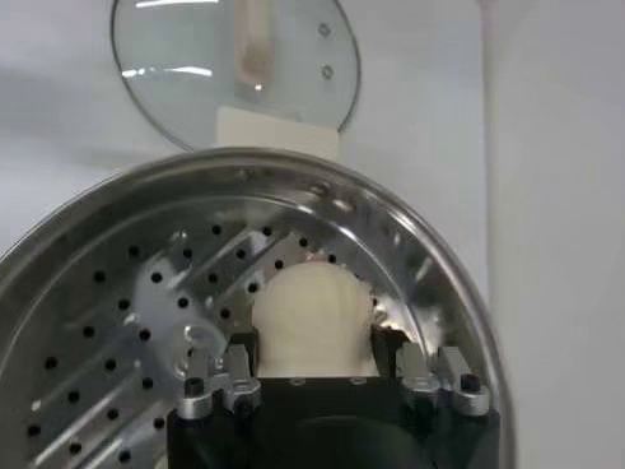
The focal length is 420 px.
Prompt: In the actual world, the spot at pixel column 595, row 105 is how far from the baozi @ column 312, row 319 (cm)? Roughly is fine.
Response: approximately 42 cm

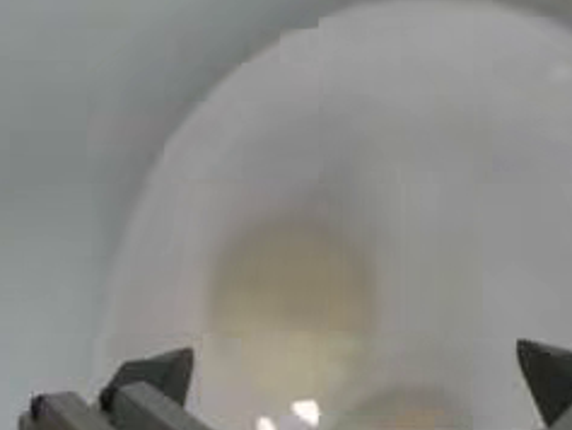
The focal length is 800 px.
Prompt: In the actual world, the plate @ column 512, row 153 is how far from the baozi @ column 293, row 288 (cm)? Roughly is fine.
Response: approximately 13 cm

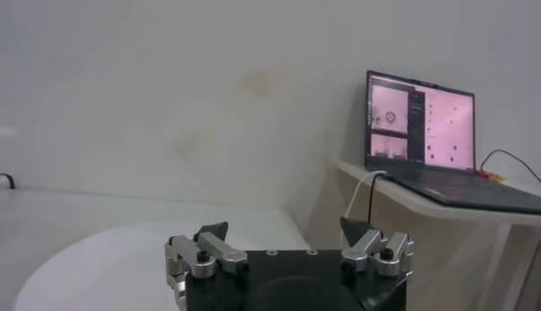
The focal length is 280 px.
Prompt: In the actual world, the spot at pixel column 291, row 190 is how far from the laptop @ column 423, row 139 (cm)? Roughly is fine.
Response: approximately 38 cm

